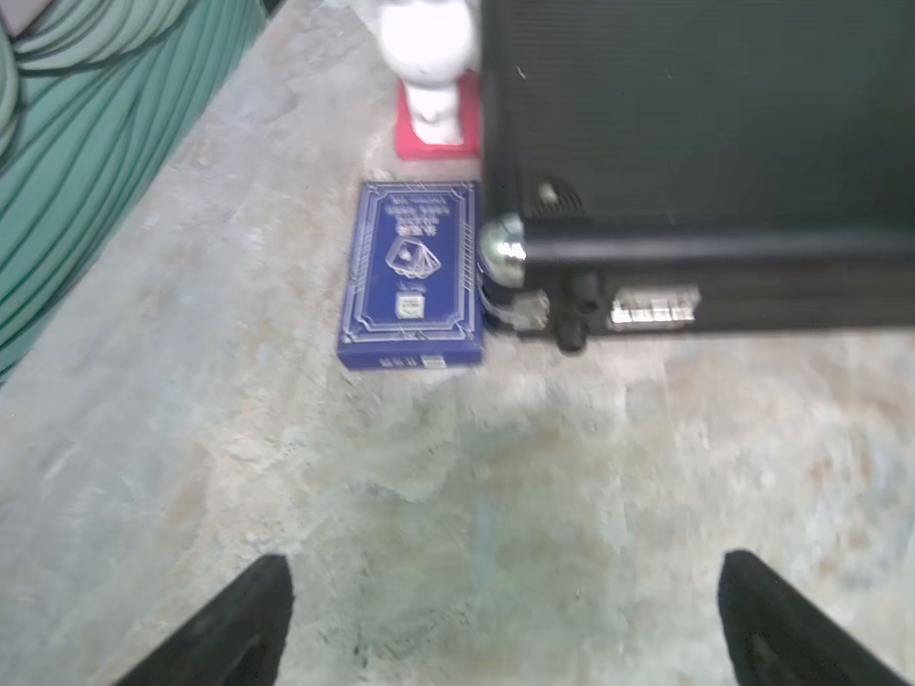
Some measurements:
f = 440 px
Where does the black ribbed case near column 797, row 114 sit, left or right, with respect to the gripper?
right
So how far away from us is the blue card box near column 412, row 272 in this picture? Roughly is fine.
approx. 0.20 metres
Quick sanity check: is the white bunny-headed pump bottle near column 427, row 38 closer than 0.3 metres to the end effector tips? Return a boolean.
true
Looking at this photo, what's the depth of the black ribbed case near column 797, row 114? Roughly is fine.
approx. 0.18 metres
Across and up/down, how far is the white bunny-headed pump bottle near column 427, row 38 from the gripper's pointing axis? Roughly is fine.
left by 0.03 metres, then up by 0.11 metres
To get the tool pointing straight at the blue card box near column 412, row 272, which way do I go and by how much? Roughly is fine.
left by 0.04 metres, then up by 0.02 metres
